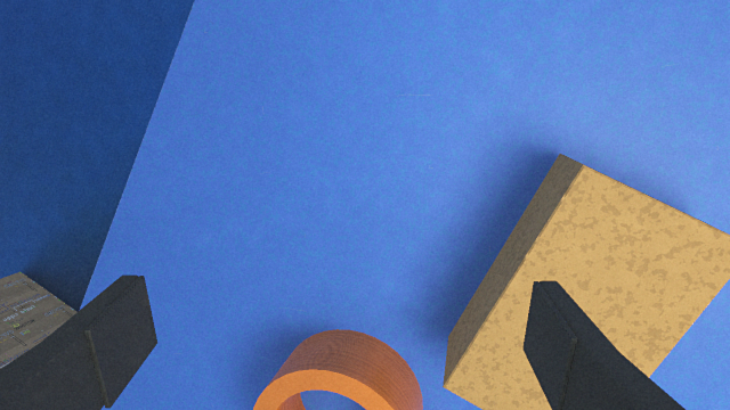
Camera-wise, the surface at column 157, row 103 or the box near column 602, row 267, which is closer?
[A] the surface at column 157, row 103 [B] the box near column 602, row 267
B
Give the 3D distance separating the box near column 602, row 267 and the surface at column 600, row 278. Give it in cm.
0.5 cm
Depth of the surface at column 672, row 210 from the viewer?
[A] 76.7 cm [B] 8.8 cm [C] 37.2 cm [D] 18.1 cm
D
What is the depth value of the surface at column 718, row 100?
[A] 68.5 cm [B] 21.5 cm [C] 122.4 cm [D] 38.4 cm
B
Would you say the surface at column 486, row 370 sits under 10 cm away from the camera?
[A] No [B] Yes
A
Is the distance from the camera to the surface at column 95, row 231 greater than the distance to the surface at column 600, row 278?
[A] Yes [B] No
A
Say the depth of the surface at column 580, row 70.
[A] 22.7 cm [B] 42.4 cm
A
